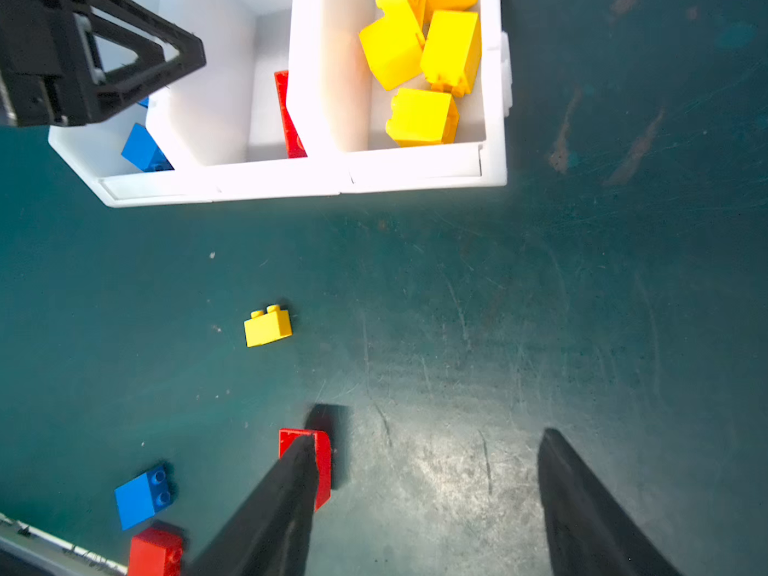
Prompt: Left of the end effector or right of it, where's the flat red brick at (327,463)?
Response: Left

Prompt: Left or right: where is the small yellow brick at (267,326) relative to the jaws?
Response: Left

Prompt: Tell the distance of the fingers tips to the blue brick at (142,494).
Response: 34.3cm

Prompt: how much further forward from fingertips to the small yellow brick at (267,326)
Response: 17.1cm

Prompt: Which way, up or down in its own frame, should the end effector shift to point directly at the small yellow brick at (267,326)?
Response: Down

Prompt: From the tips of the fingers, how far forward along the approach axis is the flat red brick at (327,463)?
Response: 11.2cm

